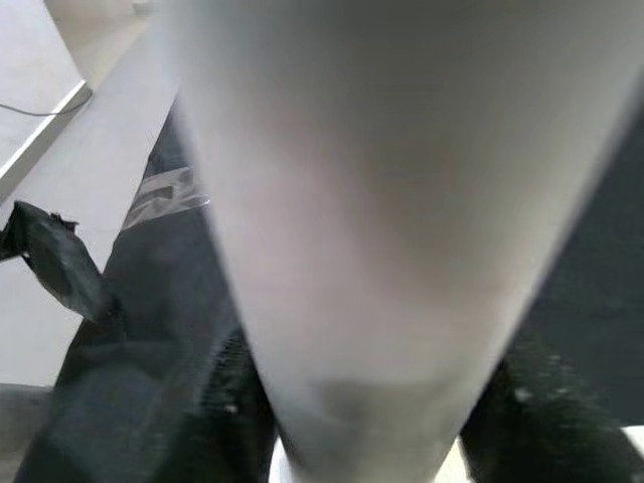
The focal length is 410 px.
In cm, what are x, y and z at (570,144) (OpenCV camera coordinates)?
(2.6, -1.0, 4.2)

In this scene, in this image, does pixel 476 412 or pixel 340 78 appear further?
pixel 476 412

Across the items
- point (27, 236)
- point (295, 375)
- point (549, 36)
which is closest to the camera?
point (549, 36)

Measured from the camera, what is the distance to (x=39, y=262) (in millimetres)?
186

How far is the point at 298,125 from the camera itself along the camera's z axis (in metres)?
0.042

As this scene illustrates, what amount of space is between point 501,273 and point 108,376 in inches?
9.14

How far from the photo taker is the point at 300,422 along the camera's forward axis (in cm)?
6.4

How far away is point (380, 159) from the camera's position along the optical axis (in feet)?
0.139

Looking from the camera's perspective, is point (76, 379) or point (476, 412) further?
point (76, 379)

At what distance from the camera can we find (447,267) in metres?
0.050

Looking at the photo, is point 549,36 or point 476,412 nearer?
point 549,36

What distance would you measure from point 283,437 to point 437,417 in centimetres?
2.7

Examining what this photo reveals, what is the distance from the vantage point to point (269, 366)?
0.199 ft

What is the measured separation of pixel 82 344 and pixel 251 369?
0.212 metres

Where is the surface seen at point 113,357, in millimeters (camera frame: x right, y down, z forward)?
(-118, 69, 232)

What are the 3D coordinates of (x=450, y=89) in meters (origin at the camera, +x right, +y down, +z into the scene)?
(0.012, -0.014, 0.038)

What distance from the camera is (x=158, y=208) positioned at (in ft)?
1.066

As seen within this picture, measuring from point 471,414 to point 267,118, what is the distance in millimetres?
57

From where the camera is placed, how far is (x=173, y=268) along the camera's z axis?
0.281 meters

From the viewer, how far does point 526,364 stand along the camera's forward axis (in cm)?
6.3

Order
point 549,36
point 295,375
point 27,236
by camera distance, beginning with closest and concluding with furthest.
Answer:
point 549,36 < point 295,375 < point 27,236

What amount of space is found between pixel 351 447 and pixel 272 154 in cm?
4.8
